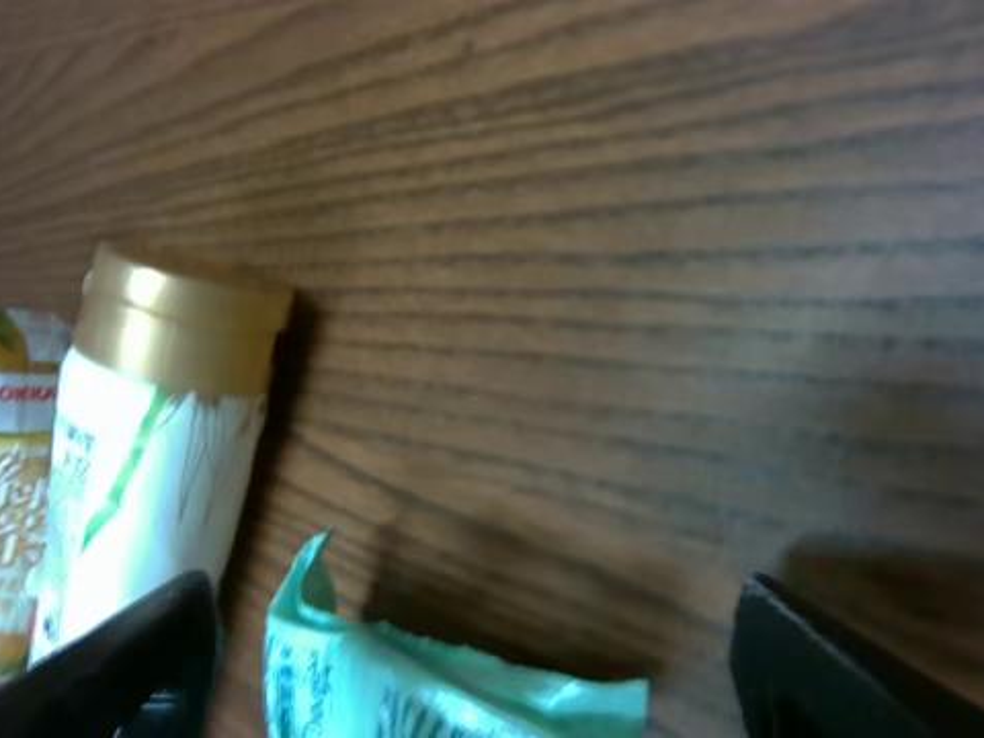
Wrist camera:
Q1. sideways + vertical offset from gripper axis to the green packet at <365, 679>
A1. Left by 1.8 centimetres; down by 2.7 centimetres.

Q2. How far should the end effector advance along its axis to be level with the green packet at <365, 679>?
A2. ~1.1 centimetres.

